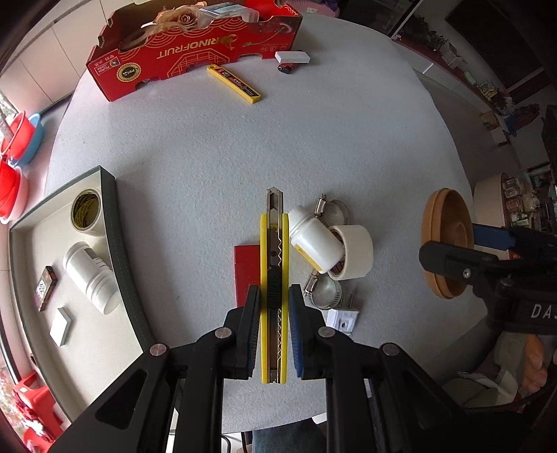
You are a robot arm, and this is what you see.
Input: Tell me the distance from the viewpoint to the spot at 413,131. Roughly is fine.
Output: 0.31 m
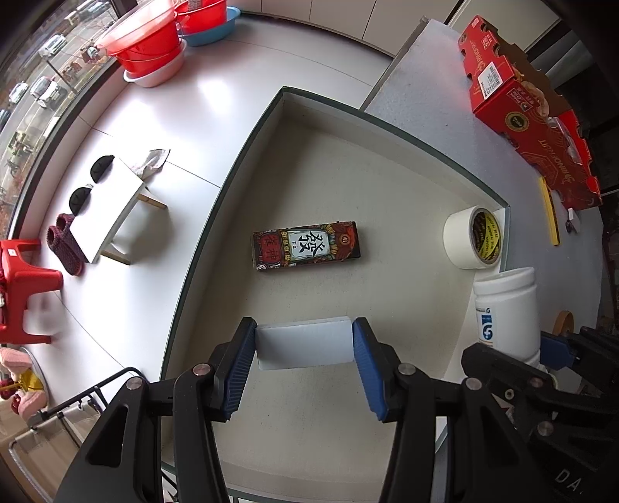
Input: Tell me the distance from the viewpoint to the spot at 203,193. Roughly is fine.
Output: 0.68 m
